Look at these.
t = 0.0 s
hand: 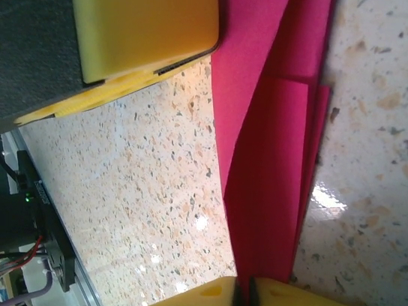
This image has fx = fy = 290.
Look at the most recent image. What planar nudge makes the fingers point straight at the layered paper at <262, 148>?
0.5 cm to the right, 4.5 cm up
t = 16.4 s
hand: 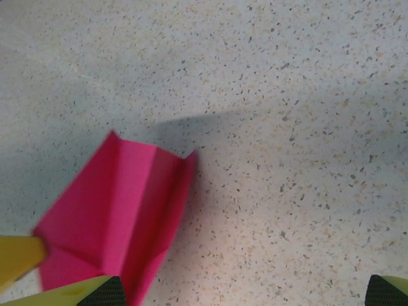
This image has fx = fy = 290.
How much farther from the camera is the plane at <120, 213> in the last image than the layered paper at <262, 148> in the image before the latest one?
11.9 cm
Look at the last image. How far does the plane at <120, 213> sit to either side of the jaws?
8.4 cm to the left
